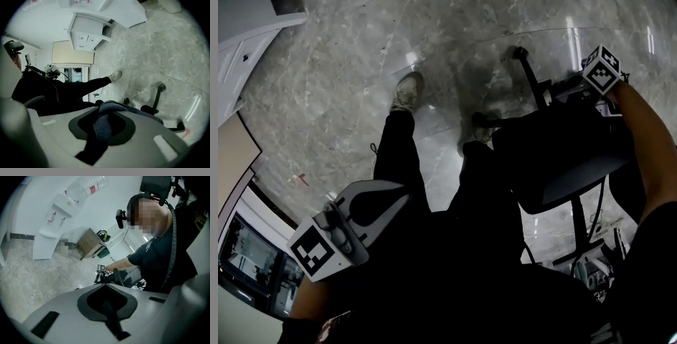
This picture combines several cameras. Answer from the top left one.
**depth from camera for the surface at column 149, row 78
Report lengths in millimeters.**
Approximately 369 mm.

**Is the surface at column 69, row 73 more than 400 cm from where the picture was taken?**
no

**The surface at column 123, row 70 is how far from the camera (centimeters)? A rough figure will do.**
I'd estimate 65 cm.

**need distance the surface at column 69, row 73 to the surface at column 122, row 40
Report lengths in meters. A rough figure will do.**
Around 2.86 m, point to point.

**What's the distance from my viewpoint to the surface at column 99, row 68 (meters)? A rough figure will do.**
Looks like 1.41 m.

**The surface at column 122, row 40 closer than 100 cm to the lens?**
yes

